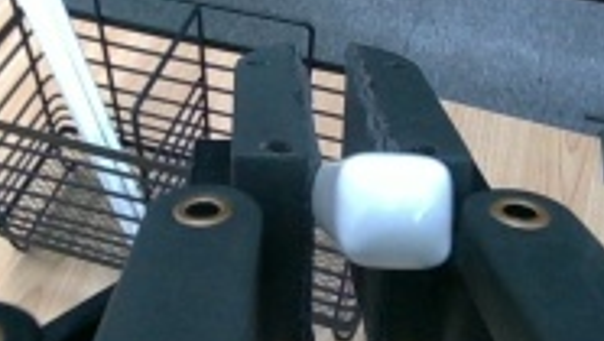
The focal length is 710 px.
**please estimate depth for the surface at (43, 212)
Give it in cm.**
about 41.2 centimetres

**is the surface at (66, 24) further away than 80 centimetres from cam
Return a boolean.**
false

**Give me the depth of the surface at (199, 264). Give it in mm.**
about 68 millimetres

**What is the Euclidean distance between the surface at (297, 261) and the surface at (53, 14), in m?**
about 0.288 metres

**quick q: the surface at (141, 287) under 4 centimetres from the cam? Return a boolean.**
false

